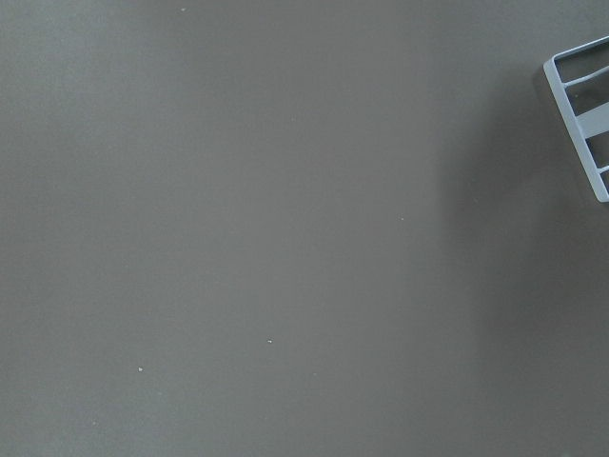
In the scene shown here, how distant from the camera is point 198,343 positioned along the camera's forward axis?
0.368 meters

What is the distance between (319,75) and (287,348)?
0.766 ft

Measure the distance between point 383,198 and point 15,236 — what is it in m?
0.312

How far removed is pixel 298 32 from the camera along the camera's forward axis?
38.2 centimetres

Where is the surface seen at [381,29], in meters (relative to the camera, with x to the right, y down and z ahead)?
(0.066, -0.175, 0.383)

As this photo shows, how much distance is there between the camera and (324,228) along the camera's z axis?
37.4cm

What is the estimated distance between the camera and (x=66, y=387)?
365mm

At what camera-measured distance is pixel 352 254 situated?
14.71 inches

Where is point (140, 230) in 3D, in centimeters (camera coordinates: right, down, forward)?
(-13.8, 0.0, 37.2)

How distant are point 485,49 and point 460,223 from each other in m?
0.154

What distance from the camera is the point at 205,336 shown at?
0.369 metres

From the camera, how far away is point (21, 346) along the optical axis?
0.366m

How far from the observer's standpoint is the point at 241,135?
1.238 ft

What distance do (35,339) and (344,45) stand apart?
36.0 centimetres

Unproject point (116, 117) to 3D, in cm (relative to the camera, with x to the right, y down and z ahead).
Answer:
(-16.0, -9.7, 37.6)

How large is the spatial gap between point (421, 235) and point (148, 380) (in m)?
0.257

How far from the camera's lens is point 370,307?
37.2cm

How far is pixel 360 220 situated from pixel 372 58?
0.461ft
